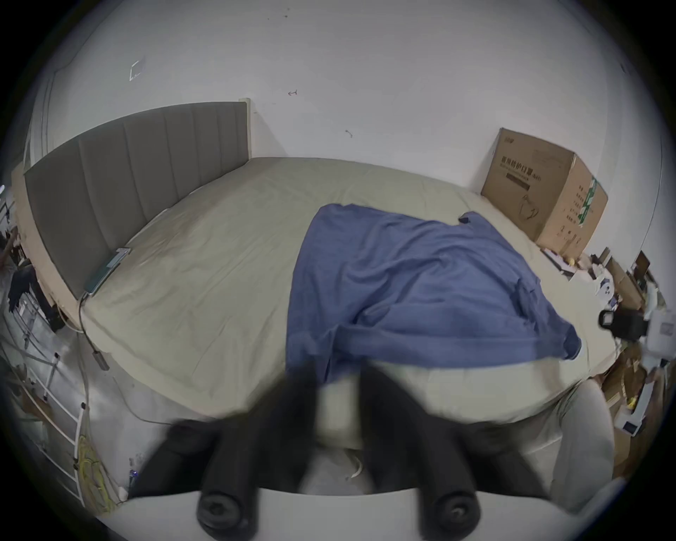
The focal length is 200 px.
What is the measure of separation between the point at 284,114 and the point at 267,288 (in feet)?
3.622

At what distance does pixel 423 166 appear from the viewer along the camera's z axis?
1031 mm

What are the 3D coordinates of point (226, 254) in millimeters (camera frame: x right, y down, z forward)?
(-214, -32, 345)

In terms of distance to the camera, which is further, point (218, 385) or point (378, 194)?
point (378, 194)

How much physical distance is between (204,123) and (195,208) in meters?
0.417

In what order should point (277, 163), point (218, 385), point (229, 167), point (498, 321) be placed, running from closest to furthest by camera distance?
point (218, 385) < point (498, 321) < point (229, 167) < point (277, 163)

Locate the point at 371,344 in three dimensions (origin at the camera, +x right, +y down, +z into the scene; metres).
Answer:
(0.033, 0.073, 0.190)

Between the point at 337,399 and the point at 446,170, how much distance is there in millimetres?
1315

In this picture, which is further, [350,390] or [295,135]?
[295,135]

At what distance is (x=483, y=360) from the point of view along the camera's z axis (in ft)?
0.726

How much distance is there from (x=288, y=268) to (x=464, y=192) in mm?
1107

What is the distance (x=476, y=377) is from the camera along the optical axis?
208mm

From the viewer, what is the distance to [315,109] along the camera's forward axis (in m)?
0.860

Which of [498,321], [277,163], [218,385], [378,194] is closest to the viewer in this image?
[218,385]

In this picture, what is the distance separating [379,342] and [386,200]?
533mm

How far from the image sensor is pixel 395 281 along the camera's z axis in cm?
32.2

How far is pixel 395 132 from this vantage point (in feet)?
3.024

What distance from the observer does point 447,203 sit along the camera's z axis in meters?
0.703

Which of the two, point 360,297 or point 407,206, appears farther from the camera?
point 407,206

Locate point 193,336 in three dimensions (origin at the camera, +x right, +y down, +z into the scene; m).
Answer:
(-0.193, 0.087, 0.211)

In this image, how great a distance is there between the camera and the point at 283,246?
37.8 centimetres

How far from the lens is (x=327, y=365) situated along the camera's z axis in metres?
0.196

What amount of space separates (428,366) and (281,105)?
4.263 ft
